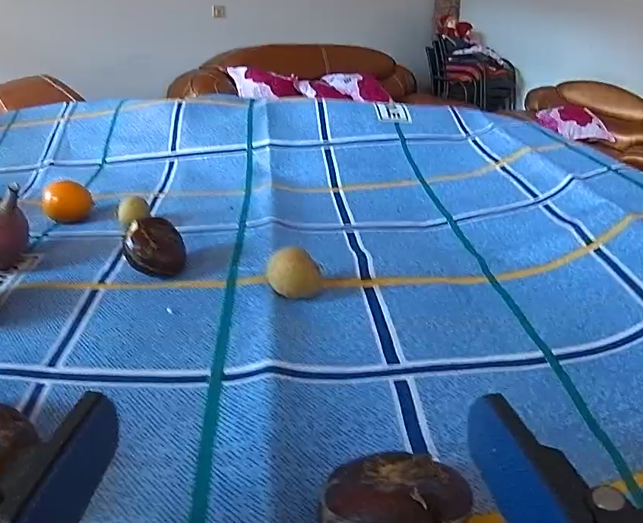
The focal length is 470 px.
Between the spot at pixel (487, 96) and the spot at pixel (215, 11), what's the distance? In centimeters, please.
227.7 centimeters.
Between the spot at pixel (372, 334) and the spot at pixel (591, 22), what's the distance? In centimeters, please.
424.4 centimeters.
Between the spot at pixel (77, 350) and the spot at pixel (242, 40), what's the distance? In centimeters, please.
311.8 centimeters.
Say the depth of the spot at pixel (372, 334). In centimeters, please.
21.8 centimeters.
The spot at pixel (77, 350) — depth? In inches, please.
7.6 inches.
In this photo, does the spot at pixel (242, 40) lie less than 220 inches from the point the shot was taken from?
Yes.
